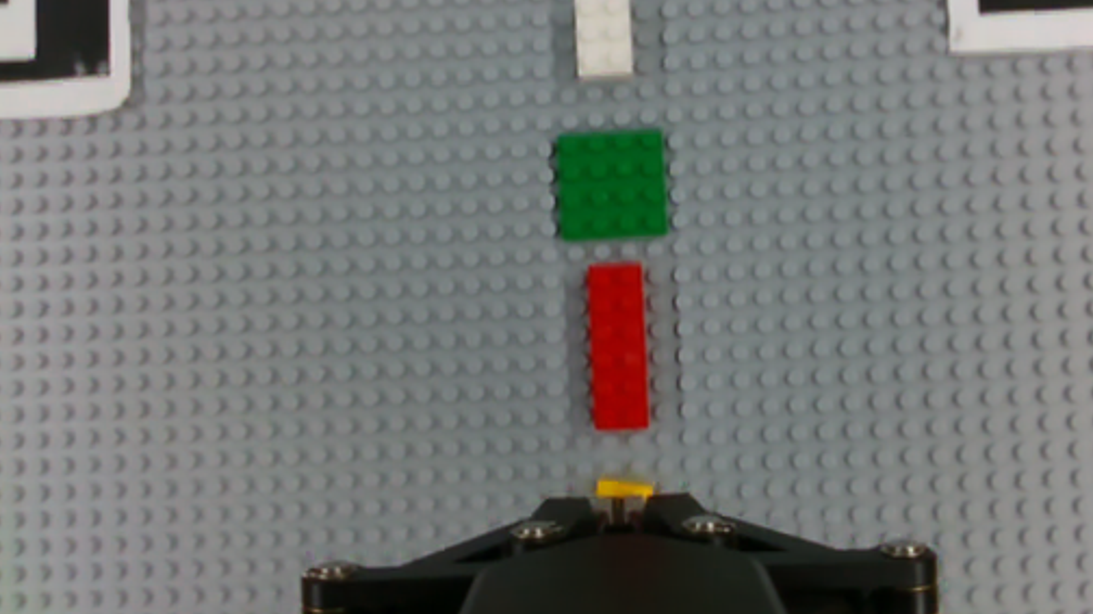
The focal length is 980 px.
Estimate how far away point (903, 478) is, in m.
0.28
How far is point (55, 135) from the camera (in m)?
0.31
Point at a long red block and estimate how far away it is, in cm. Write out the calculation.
Location: (614, 278)
Edges: (614, 266), (622, 430)
Apparent span = √((622 − 614)² + (430 − 266)²) = 164 px
Actual span ≈ 4.8 cm
Depth = focal length × actual span ÷ apparent span = 980 × 4.8 ÷ 164 = 28.7 cm
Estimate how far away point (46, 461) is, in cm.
30.0
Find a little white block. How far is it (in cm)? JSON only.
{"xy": [601, 7], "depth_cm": 28.9}
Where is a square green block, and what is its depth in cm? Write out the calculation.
Location: (610, 163)
Edges: (558, 188), (664, 182)
Apparent span = √((664 − 558)² + (188 − 182)²) = 106 px
Actual span ≈ 3.2 cm
Depth = focal length × actual span ÷ apparent span = 980 × 3.2 ÷ 106 = 29.6 cm
